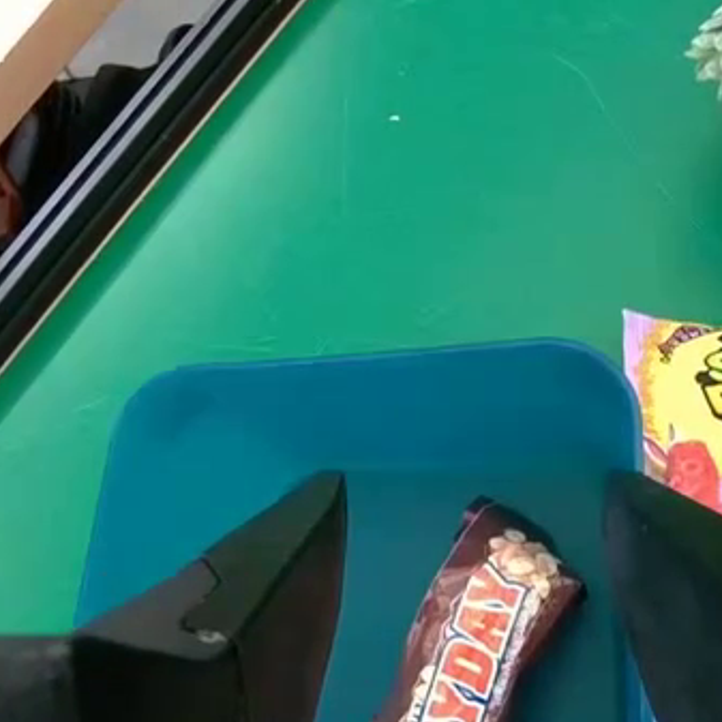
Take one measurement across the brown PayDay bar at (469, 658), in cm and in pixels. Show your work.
Real span ≈ 2.8 cm
Edges: (411, 629), (514, 682)
Apparent span = √((514 - 411)² + (682 - 629)²) = 116 px
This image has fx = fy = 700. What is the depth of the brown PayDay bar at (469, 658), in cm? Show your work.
Depth = focal length × real span / apparent span = 700 × 2.8 / 116 = 16.9 cm
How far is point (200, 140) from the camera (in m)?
0.306
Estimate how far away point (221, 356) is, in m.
0.258
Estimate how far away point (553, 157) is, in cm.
24.0
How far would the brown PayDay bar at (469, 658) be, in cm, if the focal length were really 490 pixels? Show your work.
Depth = focal length × real span / apparent span = 490 × 2.8 / 116 = 11.8 cm
